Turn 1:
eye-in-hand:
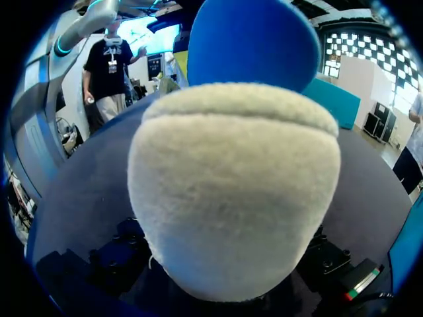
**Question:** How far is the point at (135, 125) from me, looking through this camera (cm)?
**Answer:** 31.4

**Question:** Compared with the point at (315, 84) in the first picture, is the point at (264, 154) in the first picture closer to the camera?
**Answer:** yep

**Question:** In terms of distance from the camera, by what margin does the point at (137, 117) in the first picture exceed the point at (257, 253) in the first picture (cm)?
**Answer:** 31.7

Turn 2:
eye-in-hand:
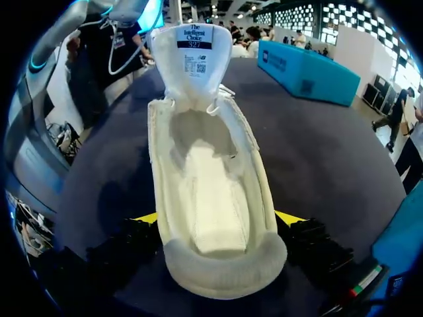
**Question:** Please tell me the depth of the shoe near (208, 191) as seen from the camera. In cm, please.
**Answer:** 14.7

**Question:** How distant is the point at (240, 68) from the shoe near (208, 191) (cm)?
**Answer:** 56.9

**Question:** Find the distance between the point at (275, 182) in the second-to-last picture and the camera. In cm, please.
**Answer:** 3.5

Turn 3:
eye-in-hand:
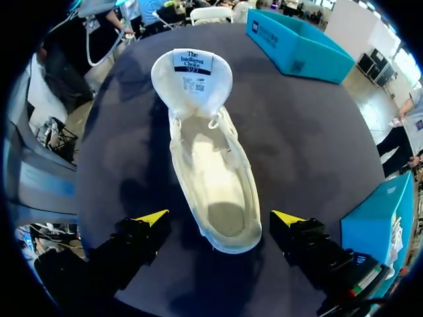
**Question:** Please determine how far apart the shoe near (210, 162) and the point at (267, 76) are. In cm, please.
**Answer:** 28.8

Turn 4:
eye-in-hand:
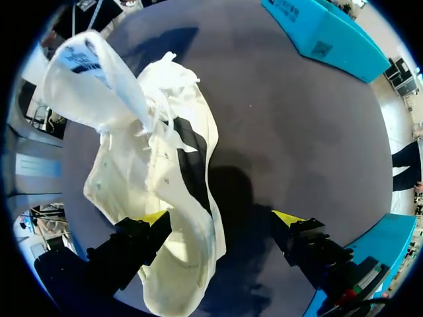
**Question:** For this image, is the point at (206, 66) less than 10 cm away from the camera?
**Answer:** nope

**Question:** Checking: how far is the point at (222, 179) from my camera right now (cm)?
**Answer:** 17.7

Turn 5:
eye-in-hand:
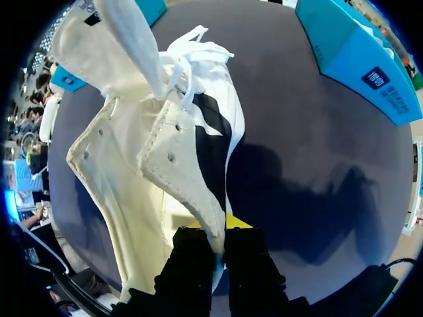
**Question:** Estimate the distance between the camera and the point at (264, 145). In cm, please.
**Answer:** 17.2

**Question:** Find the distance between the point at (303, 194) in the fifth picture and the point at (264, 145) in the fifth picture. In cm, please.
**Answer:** 8.8

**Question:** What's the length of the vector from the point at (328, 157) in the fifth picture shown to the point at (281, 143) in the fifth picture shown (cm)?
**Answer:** 8.1

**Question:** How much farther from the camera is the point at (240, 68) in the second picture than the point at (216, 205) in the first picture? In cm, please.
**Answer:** 46.0

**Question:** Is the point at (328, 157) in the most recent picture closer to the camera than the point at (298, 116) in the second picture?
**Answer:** yep

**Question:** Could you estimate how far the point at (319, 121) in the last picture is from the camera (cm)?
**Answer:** 16.4

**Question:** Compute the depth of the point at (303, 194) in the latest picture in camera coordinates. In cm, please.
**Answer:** 16.4

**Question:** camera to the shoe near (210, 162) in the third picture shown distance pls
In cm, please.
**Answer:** 21.8

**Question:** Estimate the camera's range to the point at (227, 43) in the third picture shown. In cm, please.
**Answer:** 37.9

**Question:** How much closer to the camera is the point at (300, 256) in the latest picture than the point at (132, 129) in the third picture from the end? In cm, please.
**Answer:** 10.6

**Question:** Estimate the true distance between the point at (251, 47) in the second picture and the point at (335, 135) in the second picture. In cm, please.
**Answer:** 187.8

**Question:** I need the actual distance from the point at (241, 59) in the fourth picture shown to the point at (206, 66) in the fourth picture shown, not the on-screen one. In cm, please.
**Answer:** 6.5

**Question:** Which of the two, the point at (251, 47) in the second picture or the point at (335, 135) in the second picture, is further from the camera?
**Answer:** point at (251, 47) in the second picture

